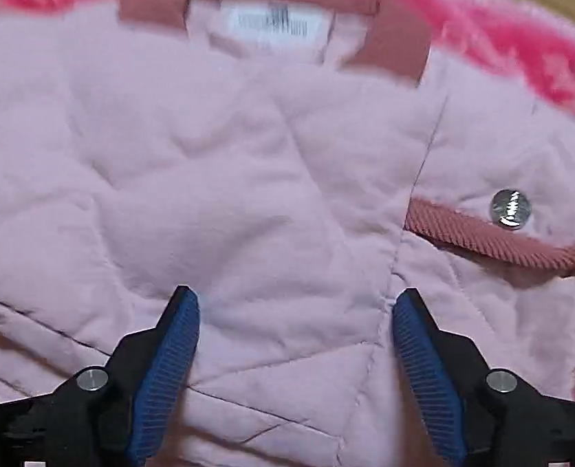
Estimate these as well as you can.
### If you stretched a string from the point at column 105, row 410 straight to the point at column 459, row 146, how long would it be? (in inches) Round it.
About 6 inches.

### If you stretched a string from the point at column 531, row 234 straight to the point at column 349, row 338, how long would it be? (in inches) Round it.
About 3 inches.

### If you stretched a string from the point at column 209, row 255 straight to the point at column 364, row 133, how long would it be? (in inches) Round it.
About 3 inches.

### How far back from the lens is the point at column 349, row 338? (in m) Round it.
About 0.12 meters.

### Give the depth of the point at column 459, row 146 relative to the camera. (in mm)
About 146 millimeters.

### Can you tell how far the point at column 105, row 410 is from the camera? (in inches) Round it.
About 3 inches.

